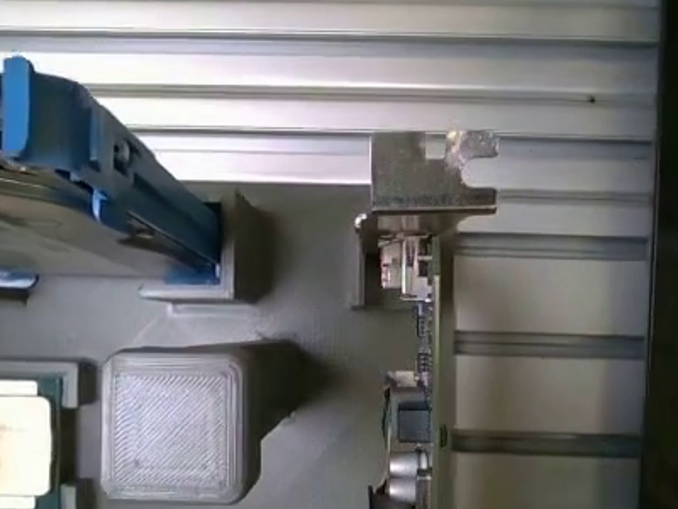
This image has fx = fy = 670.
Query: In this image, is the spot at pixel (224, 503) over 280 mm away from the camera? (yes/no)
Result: No.
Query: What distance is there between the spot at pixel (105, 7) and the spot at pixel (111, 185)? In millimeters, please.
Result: 186
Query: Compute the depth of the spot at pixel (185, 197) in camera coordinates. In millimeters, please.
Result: 189
